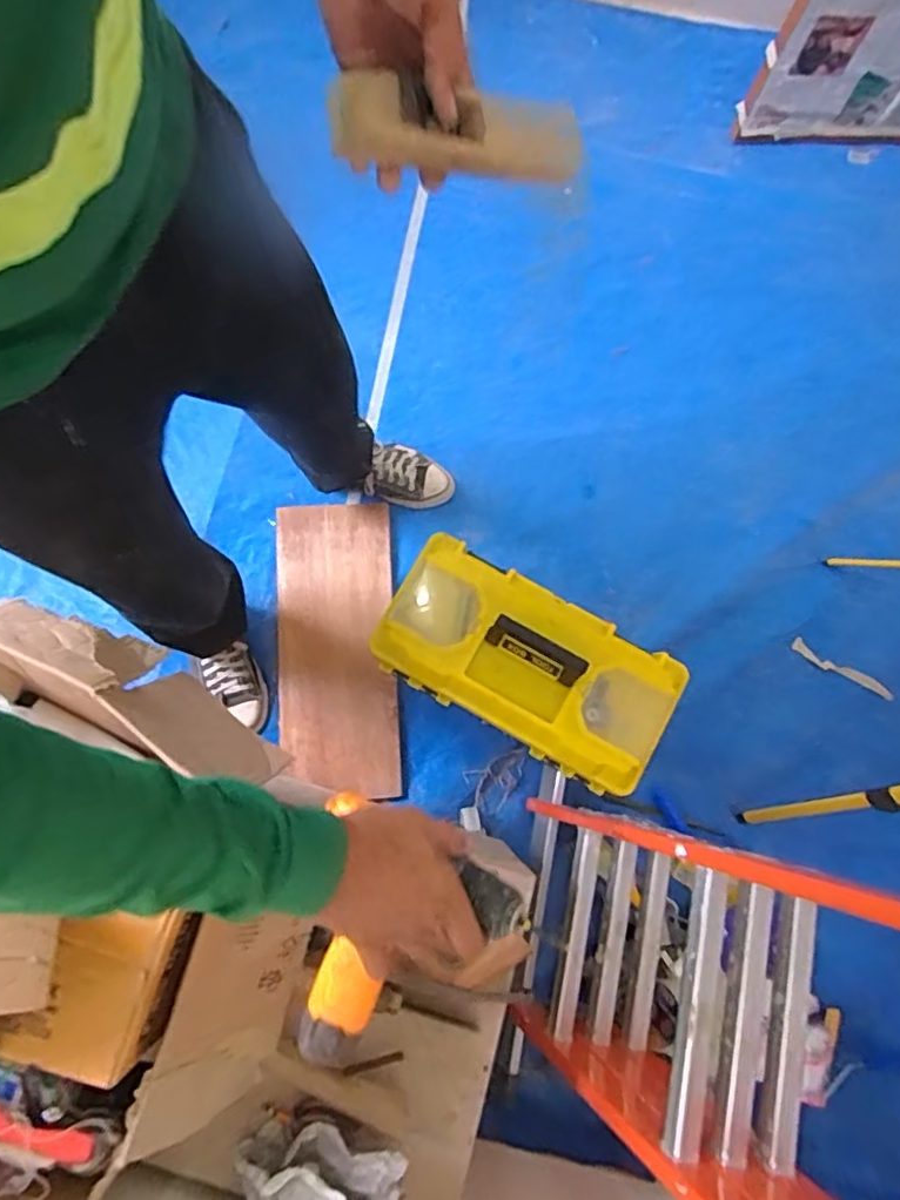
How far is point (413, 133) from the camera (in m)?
0.45
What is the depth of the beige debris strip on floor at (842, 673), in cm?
124.5
